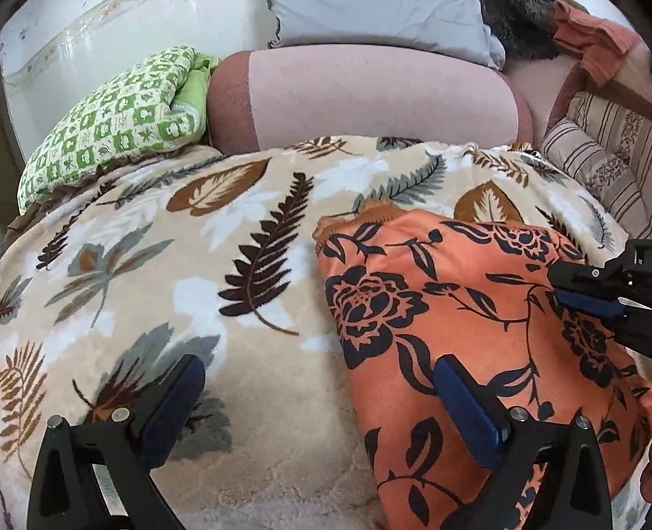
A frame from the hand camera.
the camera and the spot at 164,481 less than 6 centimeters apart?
no
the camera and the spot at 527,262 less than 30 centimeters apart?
yes
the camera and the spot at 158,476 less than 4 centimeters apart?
no
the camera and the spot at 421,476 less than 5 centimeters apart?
no
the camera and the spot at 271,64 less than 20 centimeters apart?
no
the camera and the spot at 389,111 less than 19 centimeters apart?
no
